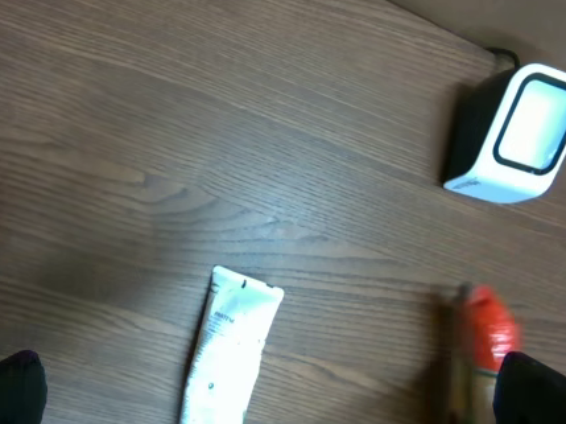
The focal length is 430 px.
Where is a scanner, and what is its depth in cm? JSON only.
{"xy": [519, 131], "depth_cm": 39.2}
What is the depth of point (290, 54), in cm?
41.8
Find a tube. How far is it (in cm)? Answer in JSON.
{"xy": [228, 362], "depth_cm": 37.6}
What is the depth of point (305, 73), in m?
0.422
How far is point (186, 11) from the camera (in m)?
0.396
